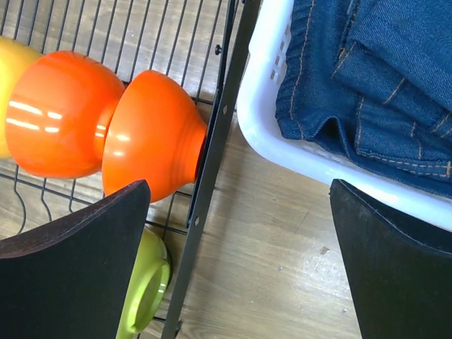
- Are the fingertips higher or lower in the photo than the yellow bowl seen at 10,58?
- In the photo, the fingertips appear lower than the yellow bowl seen at 10,58.
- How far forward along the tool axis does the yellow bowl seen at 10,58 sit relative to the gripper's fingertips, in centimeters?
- It's 14.2 cm.
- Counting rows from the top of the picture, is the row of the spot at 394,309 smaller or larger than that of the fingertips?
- The row number is larger for the spot at 394,309.
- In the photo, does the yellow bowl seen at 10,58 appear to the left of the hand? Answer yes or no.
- Yes.
